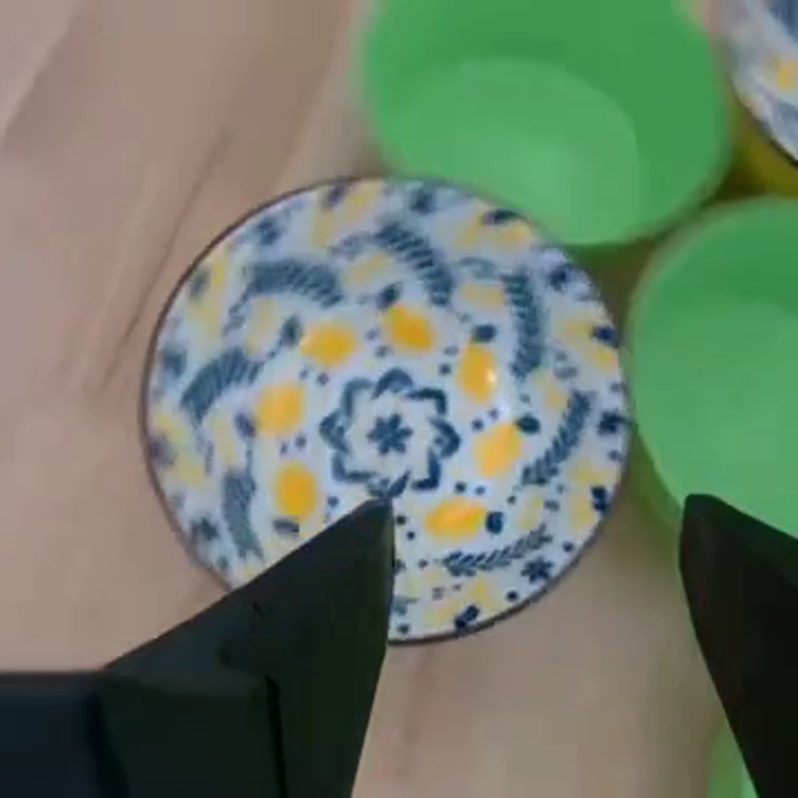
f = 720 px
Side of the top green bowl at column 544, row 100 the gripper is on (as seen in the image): left
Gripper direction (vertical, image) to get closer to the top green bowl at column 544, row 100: up.
